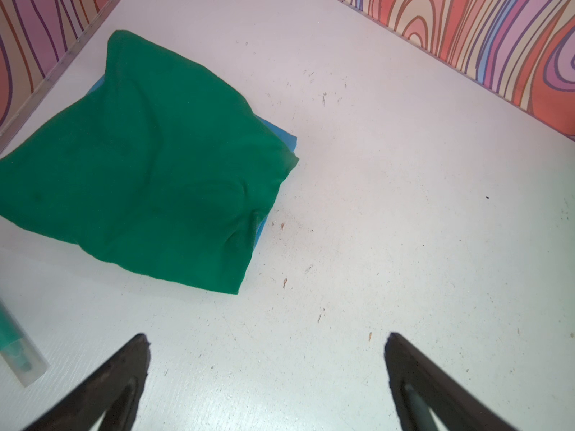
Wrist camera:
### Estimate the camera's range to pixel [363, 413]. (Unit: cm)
28.2

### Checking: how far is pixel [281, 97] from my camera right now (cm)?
34.9

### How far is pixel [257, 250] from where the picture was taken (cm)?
28.5

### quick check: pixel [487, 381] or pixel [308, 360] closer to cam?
pixel [308, 360]

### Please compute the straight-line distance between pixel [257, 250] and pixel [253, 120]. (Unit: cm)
13.7

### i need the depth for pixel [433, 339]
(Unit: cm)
33.4

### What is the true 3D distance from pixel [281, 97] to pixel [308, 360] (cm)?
32.2

